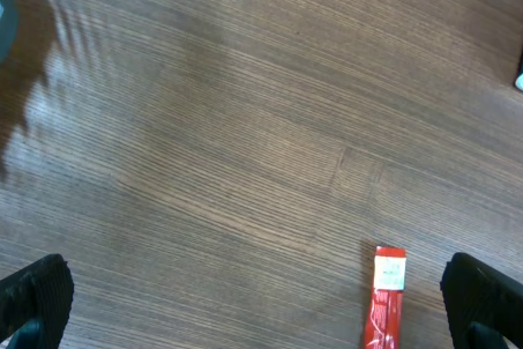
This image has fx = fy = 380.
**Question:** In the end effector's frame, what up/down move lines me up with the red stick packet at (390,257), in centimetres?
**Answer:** 15.0 cm down.

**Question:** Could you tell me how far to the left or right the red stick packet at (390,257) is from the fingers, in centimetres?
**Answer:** 11.0 cm right.

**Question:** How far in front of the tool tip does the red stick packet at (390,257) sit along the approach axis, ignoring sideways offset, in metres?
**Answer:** 0.166 m.

